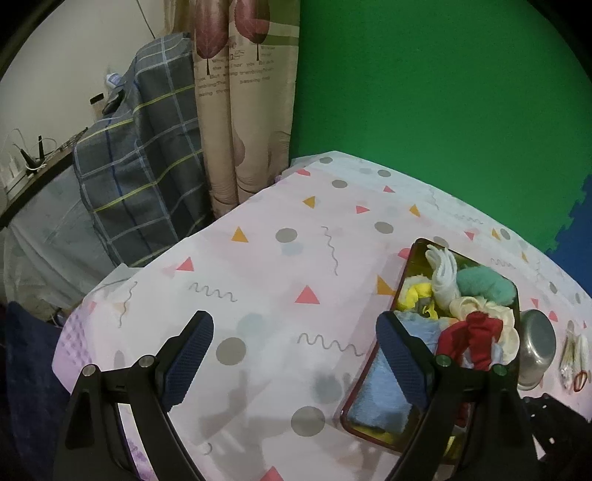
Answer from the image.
[request] Find the depth of the bench at (259, 259). (in millimetres)
[reply] 306
[request] Find the depth of the spot at pixel (450, 270). (in millimetres)
[reply] 203
[request] Looking at this photo, what's the depth of the spot at pixel (277, 433)? (in millimetres)
[reply] 161
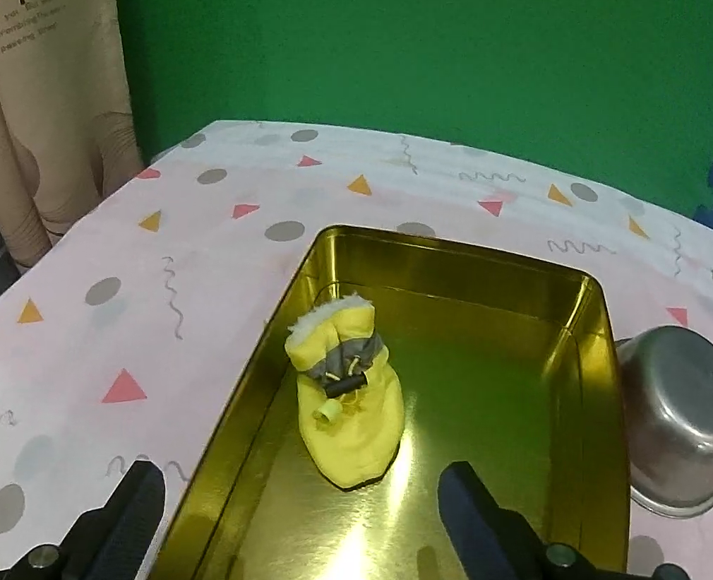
[request] Find the depth of the small yellow bootie at (350, 406). (in millimetres)
[reply] 206
[request] Find the depth of the spot at pixel (332, 15). (in millimetres)
[reply] 433
[request] Looking at this photo, what's the depth of the spot at pixel (626, 226)? (in millimetres)
[reply] 367
